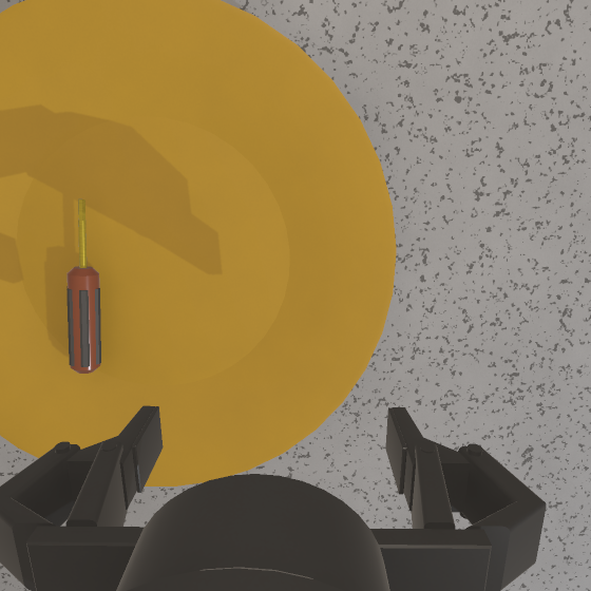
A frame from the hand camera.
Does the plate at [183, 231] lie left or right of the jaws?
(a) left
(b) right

(a) left

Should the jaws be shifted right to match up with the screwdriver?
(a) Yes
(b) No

(b) No

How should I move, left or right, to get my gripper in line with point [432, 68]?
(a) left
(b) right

(b) right

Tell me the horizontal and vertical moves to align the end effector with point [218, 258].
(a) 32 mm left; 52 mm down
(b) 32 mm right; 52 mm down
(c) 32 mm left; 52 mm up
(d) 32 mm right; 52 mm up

(c) 32 mm left; 52 mm up

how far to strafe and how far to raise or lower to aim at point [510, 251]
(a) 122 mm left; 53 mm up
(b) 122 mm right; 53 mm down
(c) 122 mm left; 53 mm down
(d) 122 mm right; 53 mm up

(d) 122 mm right; 53 mm up

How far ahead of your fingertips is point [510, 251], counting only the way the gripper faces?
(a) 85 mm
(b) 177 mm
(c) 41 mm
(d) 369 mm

(a) 85 mm

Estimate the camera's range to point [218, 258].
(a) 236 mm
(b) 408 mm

(a) 236 mm

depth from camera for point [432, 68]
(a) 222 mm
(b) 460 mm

(a) 222 mm

